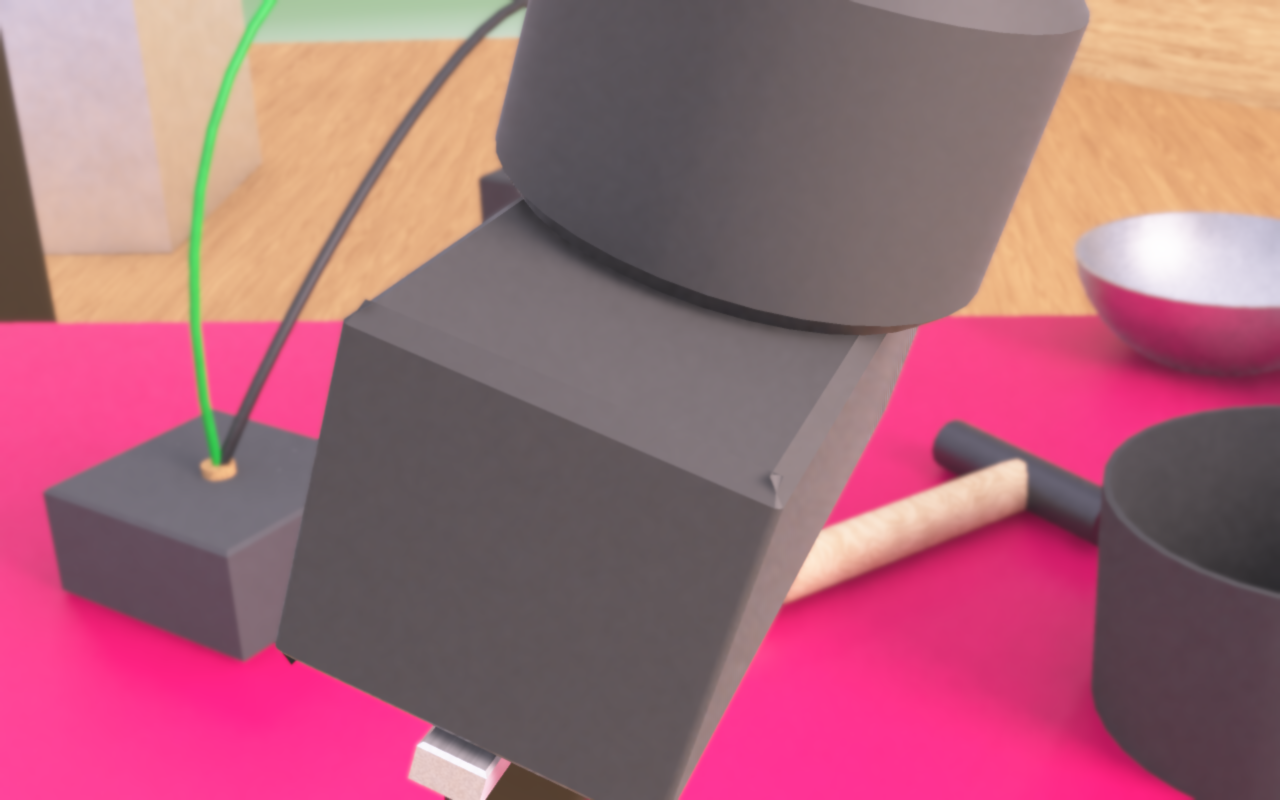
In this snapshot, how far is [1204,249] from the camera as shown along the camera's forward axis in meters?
1.056

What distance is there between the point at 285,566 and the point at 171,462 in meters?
0.094

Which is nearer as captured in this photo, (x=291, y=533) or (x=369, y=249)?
(x=291, y=533)

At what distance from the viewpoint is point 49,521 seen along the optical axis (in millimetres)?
773

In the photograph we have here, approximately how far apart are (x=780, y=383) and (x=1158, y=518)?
1.867 feet

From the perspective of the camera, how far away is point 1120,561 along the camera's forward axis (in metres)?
0.626

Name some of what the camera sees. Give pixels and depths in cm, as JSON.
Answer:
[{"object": "bowl", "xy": [1190, 272], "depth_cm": 105.6}]

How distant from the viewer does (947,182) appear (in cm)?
18.9

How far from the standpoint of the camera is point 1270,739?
23.21 inches

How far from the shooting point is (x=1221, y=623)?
0.585 meters

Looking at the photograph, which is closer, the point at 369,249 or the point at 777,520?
the point at 777,520

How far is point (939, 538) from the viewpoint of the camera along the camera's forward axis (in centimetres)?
79.0

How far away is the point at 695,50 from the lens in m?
0.180

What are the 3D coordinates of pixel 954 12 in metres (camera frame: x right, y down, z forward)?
(0.033, -0.041, 0.178)

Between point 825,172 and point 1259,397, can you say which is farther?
point 1259,397

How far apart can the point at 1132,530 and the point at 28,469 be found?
23.54 inches

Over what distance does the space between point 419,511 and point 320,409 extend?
812 mm

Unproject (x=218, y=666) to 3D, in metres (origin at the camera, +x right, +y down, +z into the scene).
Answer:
(-0.183, 0.116, 0.727)
